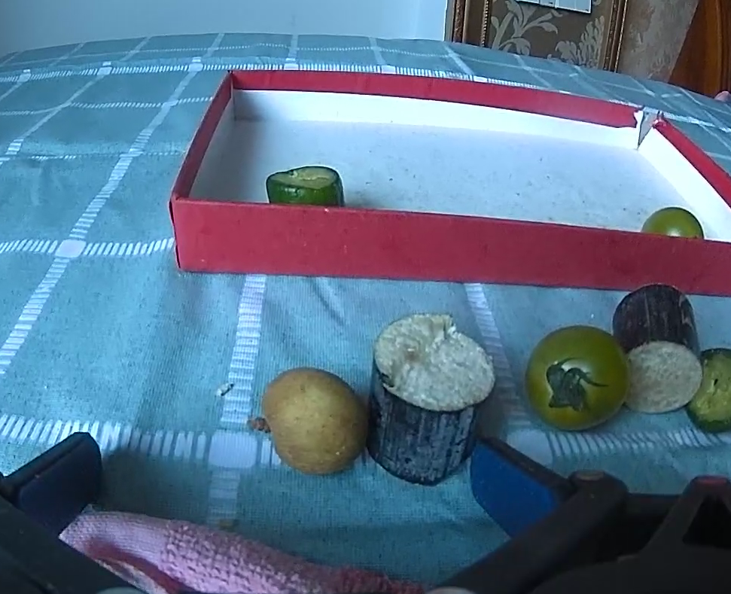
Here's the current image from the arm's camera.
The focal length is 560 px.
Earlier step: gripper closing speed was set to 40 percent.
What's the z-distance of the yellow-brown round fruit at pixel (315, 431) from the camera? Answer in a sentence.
From the viewpoint of this photo, the yellow-brown round fruit at pixel (315, 431) is 0.140 m away.
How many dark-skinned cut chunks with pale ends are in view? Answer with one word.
Two
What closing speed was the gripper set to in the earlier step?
The gripper's closing speed was set to 40 percent.
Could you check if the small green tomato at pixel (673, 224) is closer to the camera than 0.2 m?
No
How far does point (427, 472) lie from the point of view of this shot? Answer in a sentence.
From the viewpoint of this photo, point (427, 472) is 0.149 m away.
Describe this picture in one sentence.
A gripper faces a table with a checked blue-green cloth, where pieces of fruit and vegetables and some dark-skinned cut chunks sit in and around a shallow red box with a white inside.
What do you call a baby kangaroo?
A joey
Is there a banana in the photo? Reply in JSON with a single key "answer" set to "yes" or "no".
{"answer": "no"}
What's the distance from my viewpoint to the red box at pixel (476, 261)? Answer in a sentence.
The estimated depth of the red box at pixel (476, 261) from the camera is 0.224 m.
